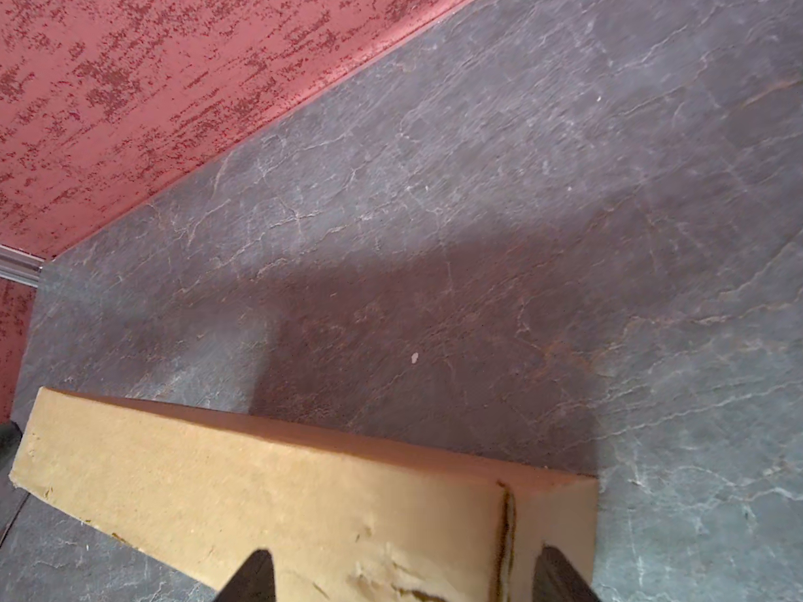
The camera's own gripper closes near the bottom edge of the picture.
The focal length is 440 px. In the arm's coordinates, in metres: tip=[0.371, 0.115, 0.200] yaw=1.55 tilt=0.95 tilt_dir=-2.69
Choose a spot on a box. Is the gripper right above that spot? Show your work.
Box: pixel (407, 535)
Where the gripper would land: (438, 562)
Error right in the picture ≈ -0.008 m
Error up in the picture ≈ 0.006 m
Picture right, in the arm's axes = (cos(yaw), sin(yaw)) = (cos(1.55), sin(1.55)) = (0.021, 1.000)
Picture up, in the arm's axes = (-sin(yaw), cos(yaw)) = (-1.000, 0.021)
Move = error right * picture right + error up * picture up = -0.008 * (0.021, 1.000) + 0.006 * (-1.000, 0.021) = (-0.006, -0.008) m
Target = tip + move = (0.371, 0.115) + (-0.006, -0.008) = (0.365, 0.107) m
Distance to move = sqrt((-0.006)^2 + (-0.008)^2) = 0.010 m
Lined up (within 0.02 m)? 0.010 < 0.02, so yes
